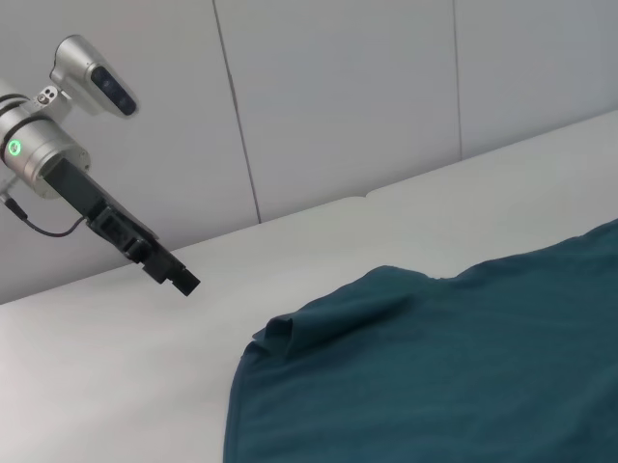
Query: Which of the surface at <439, 123> and the surface at <45, 267> is at the greater distance from the camera?
Result: surface at <439, 123>
Query: farther from camera: the surface at <383, 136> than the surface at <106, 246>? True or false?
Result: true
Query: Could you estimate how far the surface at <564, 169> is from the camera, in m? Leave out the unit.
Result: 0.934
Query: Give me the depth of the surface at <59, 422>. (Unit: m) Leave out the unit.
Result: 0.529
Query: depth from camera for the surface at <569, 100>
(Unit: m) Leave out the unit.
Result: 1.126
Query: How far from the surface at <45, 267> is the surface at <569, 100>, in m? Leave out the unit.
Result: 0.958
